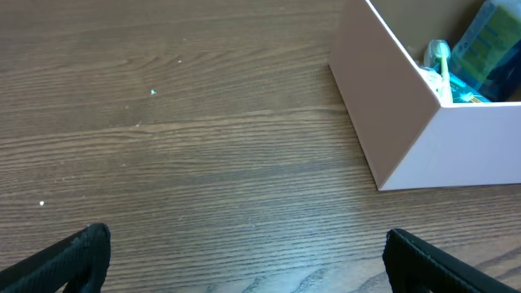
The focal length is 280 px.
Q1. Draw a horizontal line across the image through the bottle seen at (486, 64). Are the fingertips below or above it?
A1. Below

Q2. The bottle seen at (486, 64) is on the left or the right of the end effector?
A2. Right

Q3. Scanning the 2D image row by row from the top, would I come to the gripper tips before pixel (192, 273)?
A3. Yes

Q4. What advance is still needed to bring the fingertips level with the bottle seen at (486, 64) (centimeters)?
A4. 21.4 cm

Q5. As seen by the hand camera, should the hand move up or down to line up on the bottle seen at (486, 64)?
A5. Up

